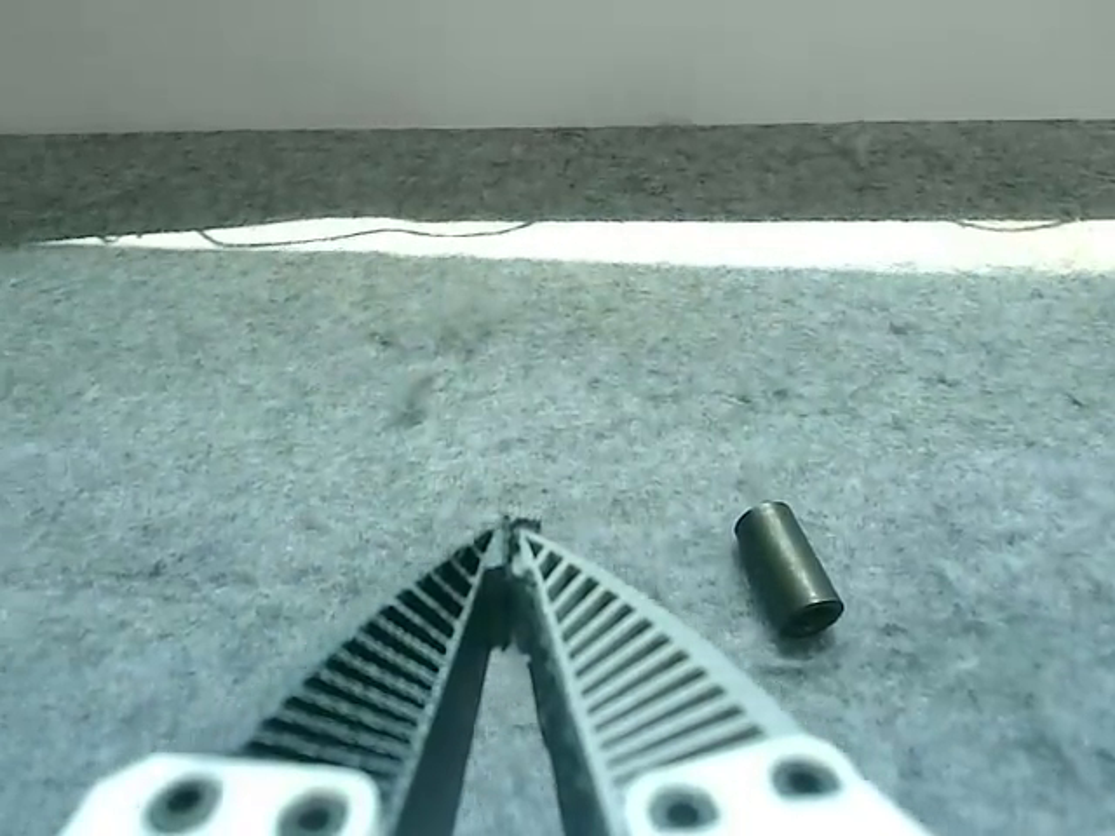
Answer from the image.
For my lab report, what is the width of the short black sleeve?
a: 20 millimeters
b: 51 millimeters
c: 32 millimeters
d: 82 millimeters

a

The short black sleeve — real length?
a: 11 millimeters
b: 38 millimeters
c: 21 millimeters

b

Quick one: depth of the short black sleeve?
a: 456 millimeters
b: 215 millimeters
c: 2060 millimeters
d: 970 millimeters

b

